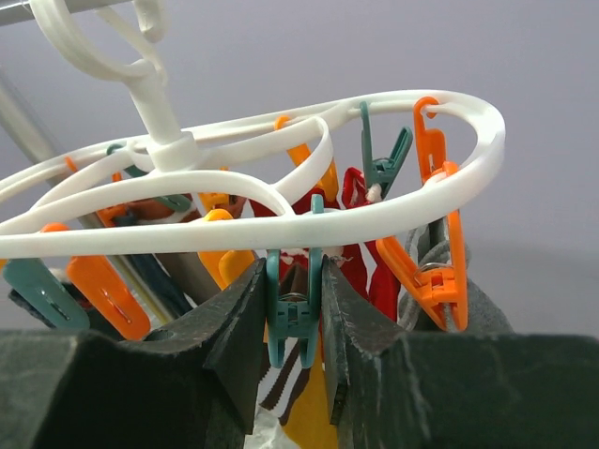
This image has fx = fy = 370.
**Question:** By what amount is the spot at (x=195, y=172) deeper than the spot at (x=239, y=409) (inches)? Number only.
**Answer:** 3.8

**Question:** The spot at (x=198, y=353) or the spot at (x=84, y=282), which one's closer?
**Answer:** spot at (x=198, y=353)

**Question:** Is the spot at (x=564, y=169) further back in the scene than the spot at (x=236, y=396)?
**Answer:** yes

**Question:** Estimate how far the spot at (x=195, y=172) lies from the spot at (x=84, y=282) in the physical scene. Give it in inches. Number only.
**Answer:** 3.2

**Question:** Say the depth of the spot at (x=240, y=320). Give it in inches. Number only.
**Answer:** 3.6

